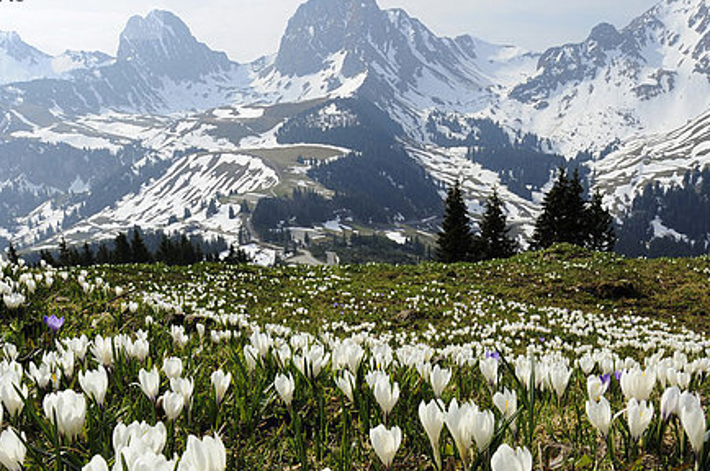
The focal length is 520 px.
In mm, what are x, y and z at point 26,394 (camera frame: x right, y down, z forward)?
(-1665, 822, 2826)

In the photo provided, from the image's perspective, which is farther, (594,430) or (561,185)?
(561,185)

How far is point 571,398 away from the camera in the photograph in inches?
158

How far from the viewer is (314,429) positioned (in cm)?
287

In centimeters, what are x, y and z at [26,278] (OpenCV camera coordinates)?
(-436, 59, 744)

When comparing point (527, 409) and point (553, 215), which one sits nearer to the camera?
point (527, 409)

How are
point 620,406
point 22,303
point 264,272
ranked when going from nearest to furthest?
point 620,406, point 22,303, point 264,272

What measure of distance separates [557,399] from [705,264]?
2251cm

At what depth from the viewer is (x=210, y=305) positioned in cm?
1526

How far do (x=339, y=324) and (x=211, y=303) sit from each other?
438 cm

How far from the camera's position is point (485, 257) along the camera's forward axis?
190ft

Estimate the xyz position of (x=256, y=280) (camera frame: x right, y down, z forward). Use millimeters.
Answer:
(-3765, 1773, 20562)

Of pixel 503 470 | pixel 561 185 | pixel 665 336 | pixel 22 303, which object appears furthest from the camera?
pixel 561 185

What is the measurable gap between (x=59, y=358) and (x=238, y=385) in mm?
1104

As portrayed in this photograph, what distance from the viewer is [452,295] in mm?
18599

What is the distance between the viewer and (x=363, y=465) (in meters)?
2.55

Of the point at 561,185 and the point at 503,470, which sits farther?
the point at 561,185

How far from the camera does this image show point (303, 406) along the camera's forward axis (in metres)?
3.36

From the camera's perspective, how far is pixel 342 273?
75.7ft

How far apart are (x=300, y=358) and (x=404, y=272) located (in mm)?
19993

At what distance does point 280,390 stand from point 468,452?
1.13 metres

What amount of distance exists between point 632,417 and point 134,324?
5888 mm

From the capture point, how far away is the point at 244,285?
770 inches
